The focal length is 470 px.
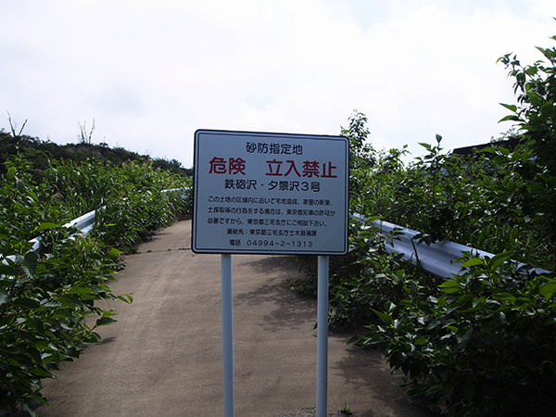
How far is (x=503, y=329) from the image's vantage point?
229cm

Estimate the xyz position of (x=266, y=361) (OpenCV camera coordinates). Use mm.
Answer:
(-100, 1321, 4035)

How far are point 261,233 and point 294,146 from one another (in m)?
0.58

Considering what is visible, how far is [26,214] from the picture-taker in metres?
4.58

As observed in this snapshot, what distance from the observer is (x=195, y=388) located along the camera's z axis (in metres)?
3.55

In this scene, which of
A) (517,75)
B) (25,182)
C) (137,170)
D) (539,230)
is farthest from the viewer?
(137,170)

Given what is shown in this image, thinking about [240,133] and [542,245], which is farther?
[542,245]

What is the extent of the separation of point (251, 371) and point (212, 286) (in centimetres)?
247

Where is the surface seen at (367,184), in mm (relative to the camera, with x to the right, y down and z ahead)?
(1323, -350, 6934)

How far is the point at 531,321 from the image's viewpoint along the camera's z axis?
219 centimetres

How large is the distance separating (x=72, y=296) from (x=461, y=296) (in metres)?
2.38

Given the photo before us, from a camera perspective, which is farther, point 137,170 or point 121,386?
point 137,170

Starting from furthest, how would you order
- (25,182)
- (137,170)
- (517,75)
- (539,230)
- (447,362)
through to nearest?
(137,170)
(25,182)
(517,75)
(539,230)
(447,362)

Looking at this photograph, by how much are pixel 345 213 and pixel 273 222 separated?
467 mm

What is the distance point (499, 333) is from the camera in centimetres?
228

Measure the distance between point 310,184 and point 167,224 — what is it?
10065mm

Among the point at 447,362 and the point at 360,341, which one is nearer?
the point at 447,362

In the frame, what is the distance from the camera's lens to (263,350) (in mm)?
4266

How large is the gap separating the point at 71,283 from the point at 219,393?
5.16 ft

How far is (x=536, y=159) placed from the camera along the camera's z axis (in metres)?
2.88

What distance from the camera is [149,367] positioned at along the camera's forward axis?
3947mm

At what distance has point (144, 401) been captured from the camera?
3361 millimetres

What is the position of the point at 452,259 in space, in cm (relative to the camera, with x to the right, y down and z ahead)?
(146, 43, 391)
